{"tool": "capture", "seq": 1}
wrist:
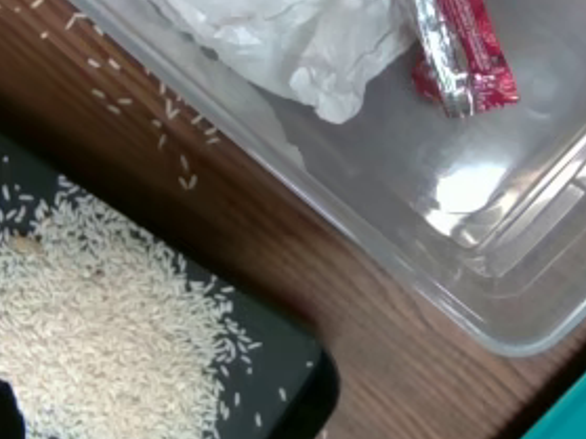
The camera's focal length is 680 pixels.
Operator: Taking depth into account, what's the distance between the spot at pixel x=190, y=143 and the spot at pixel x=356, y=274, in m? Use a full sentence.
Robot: The real-world distance between the spot at pixel x=190, y=143 and the spot at pixel x=356, y=274 is approximately 0.100 meters.
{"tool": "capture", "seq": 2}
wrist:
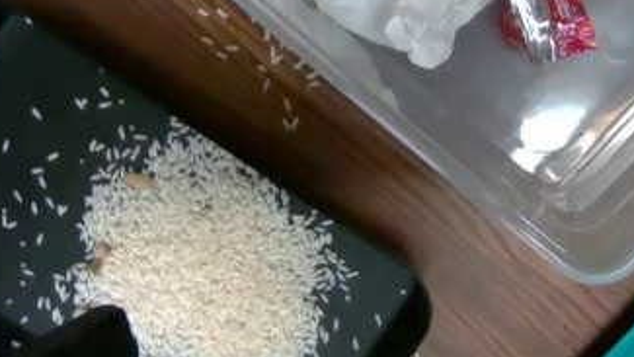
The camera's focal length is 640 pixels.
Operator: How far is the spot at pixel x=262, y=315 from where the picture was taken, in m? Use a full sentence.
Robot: The camera sees the spot at pixel x=262, y=315 at a depth of 0.348 meters.
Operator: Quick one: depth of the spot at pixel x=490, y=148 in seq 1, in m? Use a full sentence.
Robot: From where the picture was taken, the spot at pixel x=490, y=148 in seq 1 is about 0.308 meters away.
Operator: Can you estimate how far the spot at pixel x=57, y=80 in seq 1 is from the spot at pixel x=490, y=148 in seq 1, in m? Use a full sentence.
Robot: The spot at pixel x=490, y=148 in seq 1 and the spot at pixel x=57, y=80 in seq 1 sit about 0.204 meters from each other.
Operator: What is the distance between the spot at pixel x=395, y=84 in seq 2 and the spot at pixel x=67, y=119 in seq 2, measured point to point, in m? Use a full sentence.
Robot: The real-world distance between the spot at pixel x=395, y=84 in seq 2 and the spot at pixel x=67, y=119 in seq 2 is approximately 0.168 meters.
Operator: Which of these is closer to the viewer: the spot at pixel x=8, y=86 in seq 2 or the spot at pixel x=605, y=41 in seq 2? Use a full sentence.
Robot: Of the two, the spot at pixel x=8, y=86 in seq 2 and the spot at pixel x=605, y=41 in seq 2, the one nearest the camera is the spot at pixel x=605, y=41 in seq 2.
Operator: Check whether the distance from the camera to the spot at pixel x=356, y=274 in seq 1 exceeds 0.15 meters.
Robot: Yep
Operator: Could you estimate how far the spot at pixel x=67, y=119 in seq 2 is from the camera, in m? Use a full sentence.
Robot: Along the camera's viewing axis, the spot at pixel x=67, y=119 in seq 2 is 0.349 meters out.
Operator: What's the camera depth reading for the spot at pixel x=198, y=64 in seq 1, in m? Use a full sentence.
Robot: Relative to the camera, the spot at pixel x=198, y=64 in seq 1 sits at a depth of 0.311 meters.
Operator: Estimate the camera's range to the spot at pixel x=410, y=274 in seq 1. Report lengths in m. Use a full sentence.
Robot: Along the camera's viewing axis, the spot at pixel x=410, y=274 in seq 1 is 0.220 meters out.
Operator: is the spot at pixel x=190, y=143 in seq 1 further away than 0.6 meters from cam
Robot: Nope
